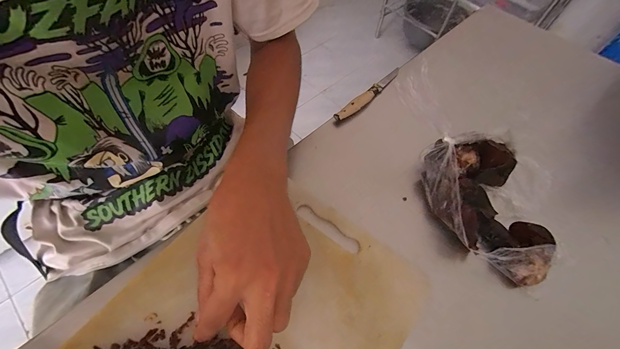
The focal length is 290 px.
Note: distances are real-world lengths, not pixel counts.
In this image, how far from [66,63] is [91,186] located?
15.0 cm

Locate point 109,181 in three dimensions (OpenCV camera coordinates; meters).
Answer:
(-0.231, 0.008, 0.328)

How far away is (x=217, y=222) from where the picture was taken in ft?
0.71

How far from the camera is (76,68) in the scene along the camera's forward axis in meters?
0.23

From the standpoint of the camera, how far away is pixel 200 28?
11.66 inches

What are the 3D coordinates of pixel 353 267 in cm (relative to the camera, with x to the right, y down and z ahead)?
(4.3, 9.3, 28.6)

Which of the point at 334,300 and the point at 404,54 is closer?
the point at 334,300

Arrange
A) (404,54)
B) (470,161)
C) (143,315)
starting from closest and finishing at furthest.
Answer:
(143,315) → (470,161) → (404,54)

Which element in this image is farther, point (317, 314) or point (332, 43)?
point (332, 43)

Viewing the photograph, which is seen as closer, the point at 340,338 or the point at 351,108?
the point at 340,338

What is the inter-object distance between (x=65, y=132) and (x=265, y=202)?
0.610 feet

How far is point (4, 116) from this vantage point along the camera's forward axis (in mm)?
209

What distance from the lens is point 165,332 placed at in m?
0.25

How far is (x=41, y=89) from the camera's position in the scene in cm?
22.4

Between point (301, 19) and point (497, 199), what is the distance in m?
0.32

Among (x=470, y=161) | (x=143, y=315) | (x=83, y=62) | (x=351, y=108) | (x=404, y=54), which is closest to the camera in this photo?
(x=83, y=62)

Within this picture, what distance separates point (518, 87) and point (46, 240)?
0.86 meters

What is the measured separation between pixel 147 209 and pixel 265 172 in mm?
213

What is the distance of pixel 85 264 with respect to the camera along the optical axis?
0.36m

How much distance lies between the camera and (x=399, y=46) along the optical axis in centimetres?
161.3

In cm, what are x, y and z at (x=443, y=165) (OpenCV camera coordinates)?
(15.4, -1.0, 33.0)

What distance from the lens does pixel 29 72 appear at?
0.707 ft

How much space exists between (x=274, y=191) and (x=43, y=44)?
0.648ft
